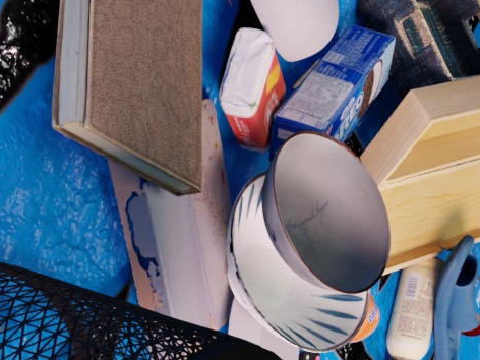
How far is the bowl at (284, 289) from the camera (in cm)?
88.0
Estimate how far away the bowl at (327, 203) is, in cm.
83.5
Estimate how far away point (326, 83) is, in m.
0.936
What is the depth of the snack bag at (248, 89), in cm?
86.9
